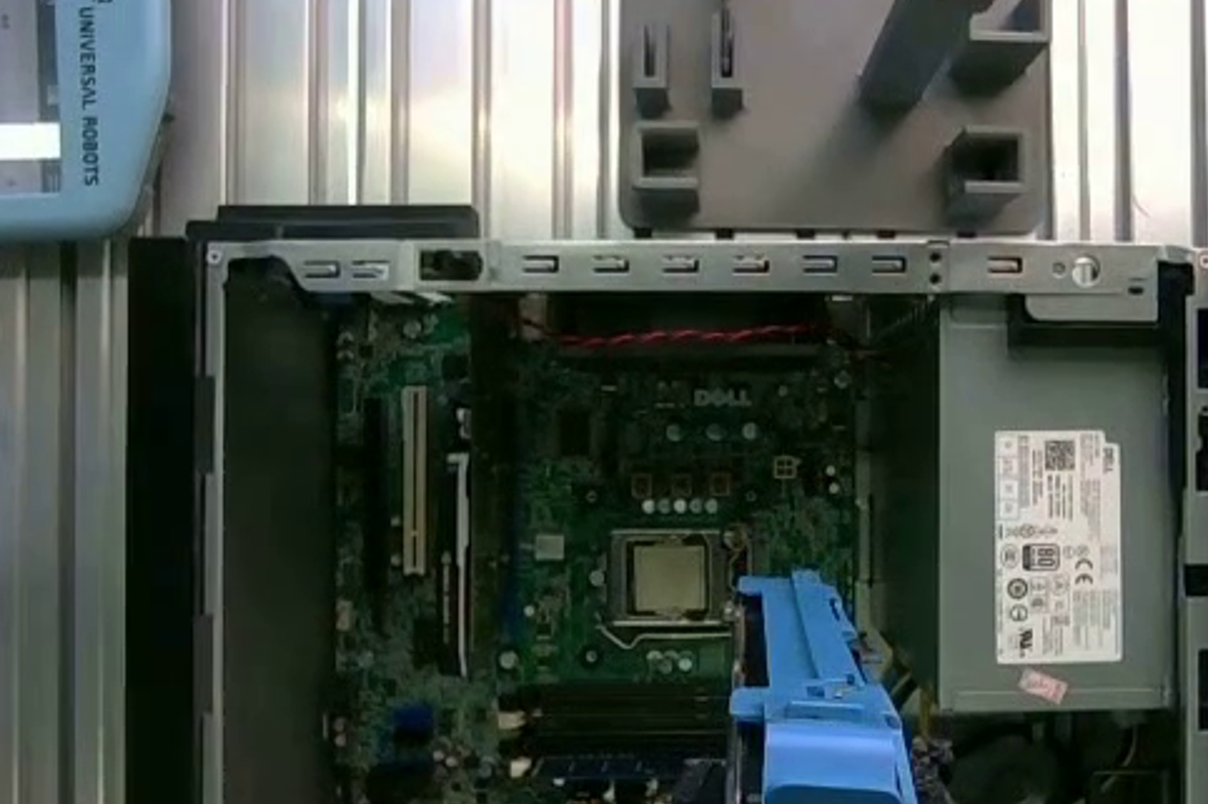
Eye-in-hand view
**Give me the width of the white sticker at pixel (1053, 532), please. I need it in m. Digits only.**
0.042

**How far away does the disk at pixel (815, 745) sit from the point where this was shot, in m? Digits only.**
0.133

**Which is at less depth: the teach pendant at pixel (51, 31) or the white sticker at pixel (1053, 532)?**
white sticker

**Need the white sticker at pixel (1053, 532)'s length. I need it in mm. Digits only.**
78

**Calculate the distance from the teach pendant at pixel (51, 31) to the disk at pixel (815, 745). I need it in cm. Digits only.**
49.5

